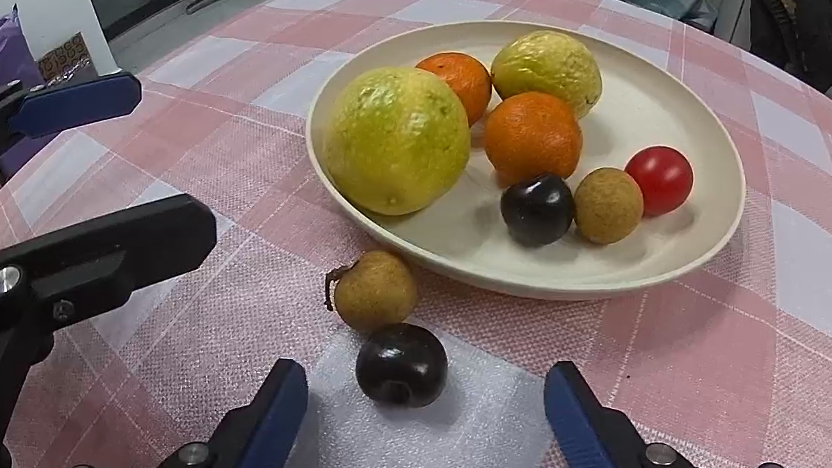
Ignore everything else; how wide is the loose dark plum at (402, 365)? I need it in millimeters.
Maybe 25 millimeters.
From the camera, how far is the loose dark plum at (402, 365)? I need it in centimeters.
The loose dark plum at (402, 365) sits about 11.0 centimeters away.
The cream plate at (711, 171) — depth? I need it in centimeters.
Its depth is about 16.1 centimeters.
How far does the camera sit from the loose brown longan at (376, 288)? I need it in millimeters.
I'd estimate 123 millimeters.
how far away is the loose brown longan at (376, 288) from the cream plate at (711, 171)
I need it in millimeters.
Approximately 159 millimeters.
